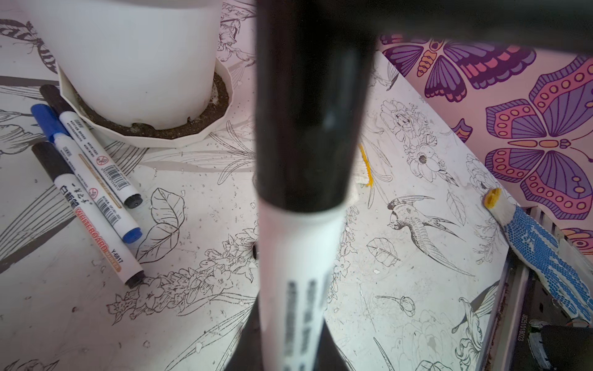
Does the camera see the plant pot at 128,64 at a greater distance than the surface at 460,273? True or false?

false

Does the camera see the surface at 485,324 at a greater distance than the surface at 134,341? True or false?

true

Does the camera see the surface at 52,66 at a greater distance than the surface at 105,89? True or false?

true

